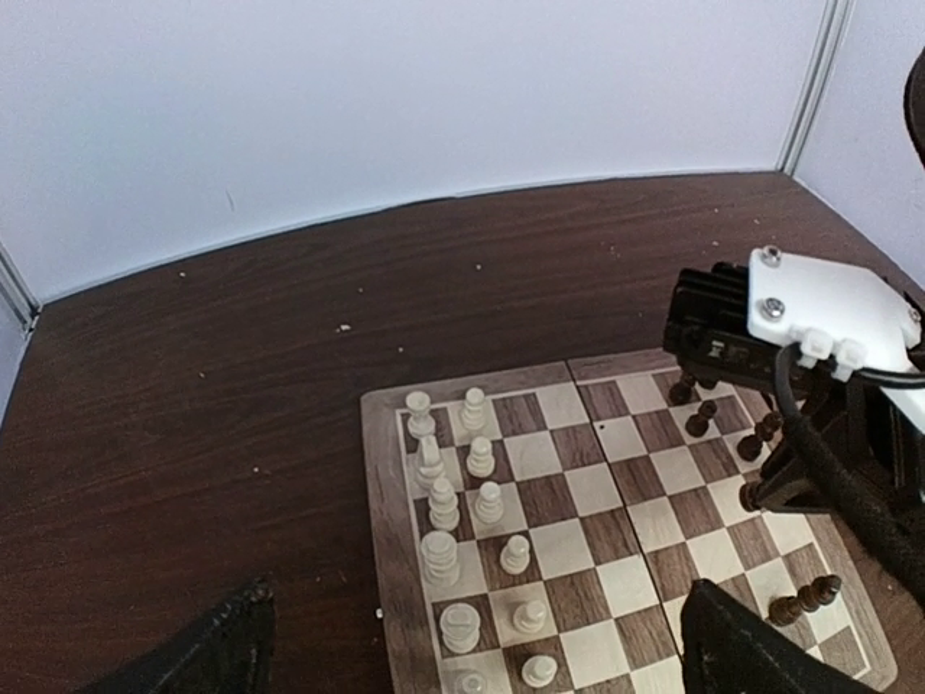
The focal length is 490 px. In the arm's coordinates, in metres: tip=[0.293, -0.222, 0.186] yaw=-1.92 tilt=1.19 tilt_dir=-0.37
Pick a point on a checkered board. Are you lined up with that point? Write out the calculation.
Checkered board: pixel (625, 505)
Going straight down, the gripper lands at: (467, 684)
Offset right in the image ≈ 0.091 m
Offset up in the image ≈ 0.100 m
Image right, in the arm's axes = (cos(yaw), sin(yaw)) = (cos(-1.92), sin(-1.92)) = (-0.342, -0.940)
Image up, in the arm's axes = (-sin(yaw), cos(yaw)) = (0.940, -0.342)
Move = offset right × image right + offset up × image up = 0.091 × (-0.342, -0.940) + 0.100 × (0.940, -0.342) = (0.063, -0.120) m
New position = tip + move = (0.293, -0.222) + (0.063, -0.120) = (0.356, -0.342) m
Distance to move = √(0.063² + (-0.120)²) = 0.136 m
Lined up (within 0.02 m)? 0.136 ≥ 0.02, so no
